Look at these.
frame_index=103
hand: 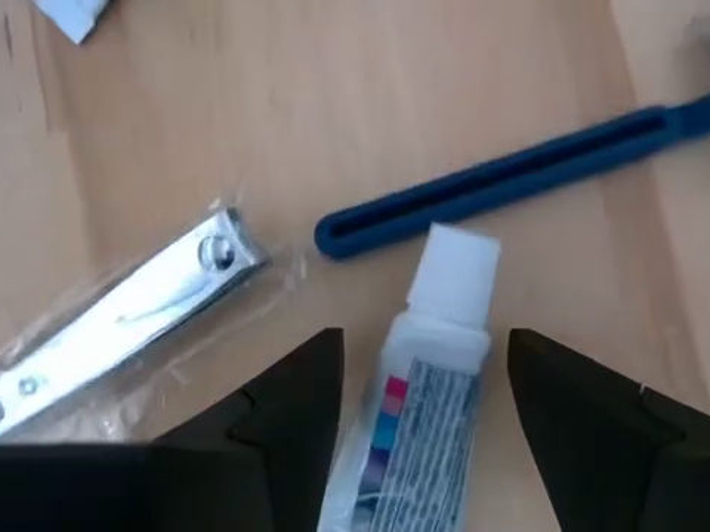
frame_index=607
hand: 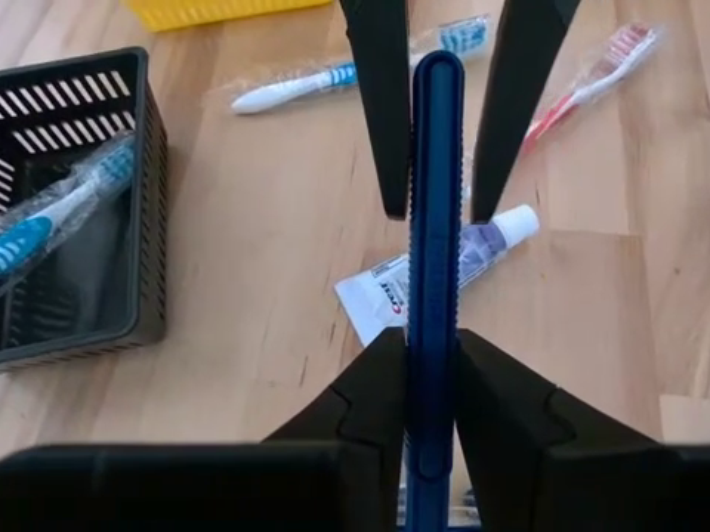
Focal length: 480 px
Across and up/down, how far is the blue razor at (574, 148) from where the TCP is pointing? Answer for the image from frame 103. right by 1.3 inches, then up by 1.7 inches
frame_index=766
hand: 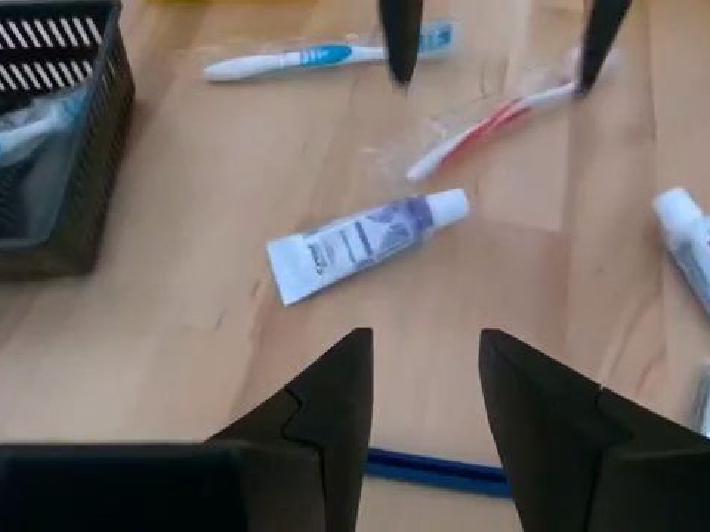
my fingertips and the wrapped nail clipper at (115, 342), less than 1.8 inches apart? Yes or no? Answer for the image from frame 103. no
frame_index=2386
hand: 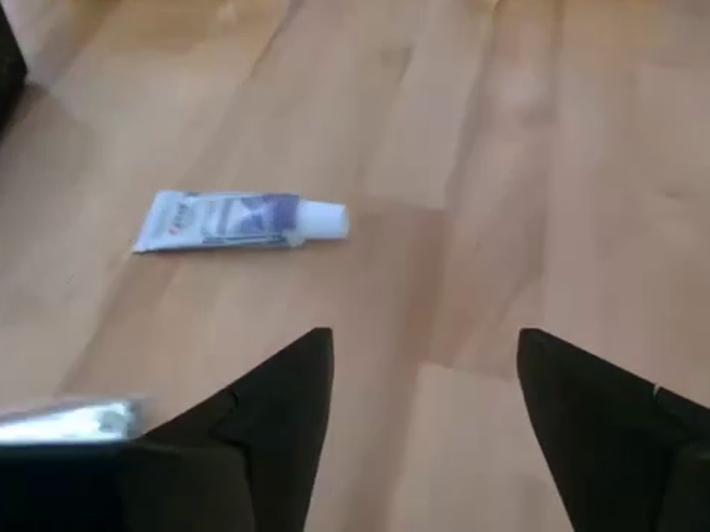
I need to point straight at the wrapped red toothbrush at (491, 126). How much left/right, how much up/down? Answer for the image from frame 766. right by 1.9 inches, then up by 1.6 inches
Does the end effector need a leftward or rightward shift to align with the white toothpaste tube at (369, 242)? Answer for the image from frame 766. left
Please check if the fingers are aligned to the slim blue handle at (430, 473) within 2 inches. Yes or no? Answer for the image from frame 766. no
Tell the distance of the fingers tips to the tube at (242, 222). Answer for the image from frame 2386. 5.2 inches
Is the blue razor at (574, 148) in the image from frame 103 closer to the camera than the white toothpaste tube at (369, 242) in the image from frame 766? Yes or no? yes
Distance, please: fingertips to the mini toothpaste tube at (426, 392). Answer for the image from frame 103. 0.5 inches
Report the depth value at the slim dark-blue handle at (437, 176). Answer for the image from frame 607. 3.6 inches
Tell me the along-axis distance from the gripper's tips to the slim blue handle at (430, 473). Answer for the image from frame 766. 2.1 inches
